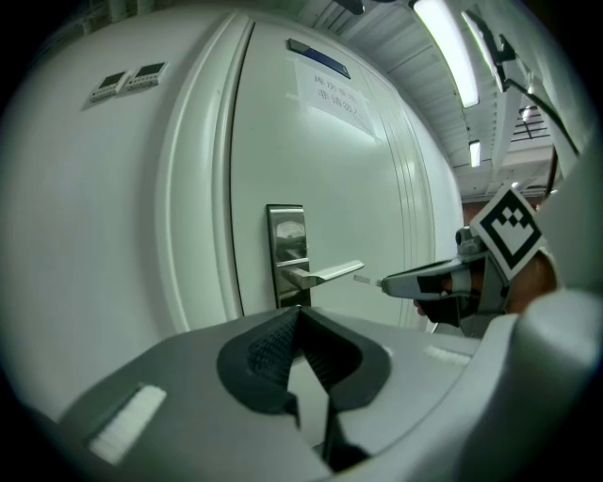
**Question:** Of pixel (326, 170) and pixel (213, 139), which one is farther from the camera?
**Answer:** Pixel (326, 170) is deeper.

**Question:** Tell me which of pixel (203, 285) and pixel (410, 147) sits nearer to the lens.
**Answer:** Pixel (203, 285) is closer.

**Question:** What's nearer the camera in this picture, pixel (171, 217) or pixel (291, 300)?
**Answer:** That's pixel (171, 217).

**Question:** Is pixel (250, 172) at less than 4 inches from the camera?
**Answer:** no

